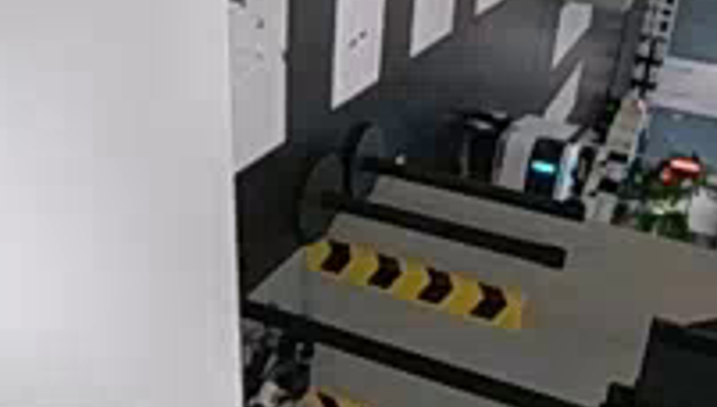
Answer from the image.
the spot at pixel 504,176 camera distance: 424.2 centimeters.
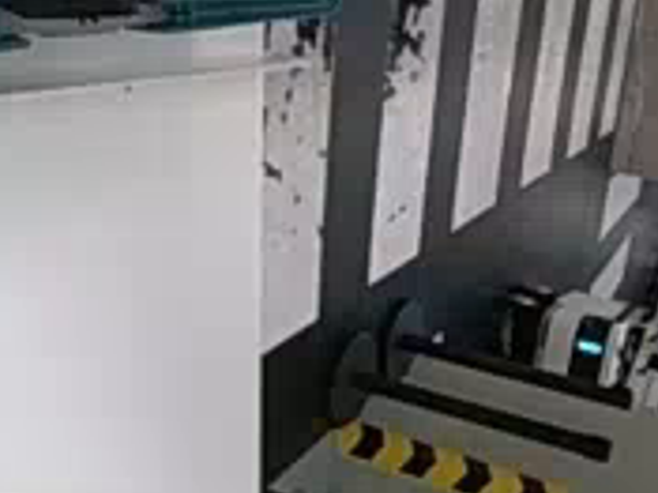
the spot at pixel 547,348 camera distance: 415.1 centimeters.
